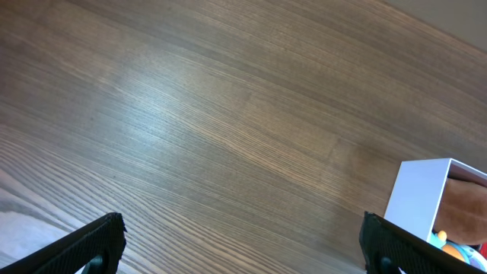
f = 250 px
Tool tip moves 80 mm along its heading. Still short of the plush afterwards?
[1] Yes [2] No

1

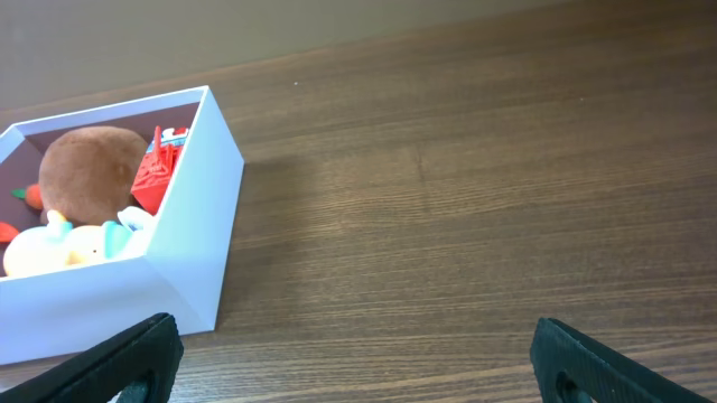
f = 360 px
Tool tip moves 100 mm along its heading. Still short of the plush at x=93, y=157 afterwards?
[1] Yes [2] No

1

